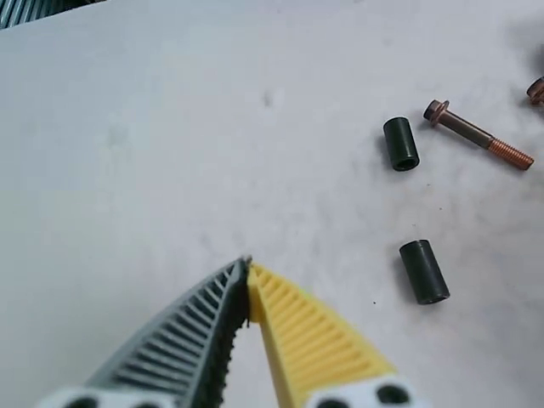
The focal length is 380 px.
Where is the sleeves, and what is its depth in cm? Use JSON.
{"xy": [401, 144], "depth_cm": 26.3}
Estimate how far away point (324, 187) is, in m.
0.278
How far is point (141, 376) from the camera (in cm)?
7.9
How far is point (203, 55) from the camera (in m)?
0.393
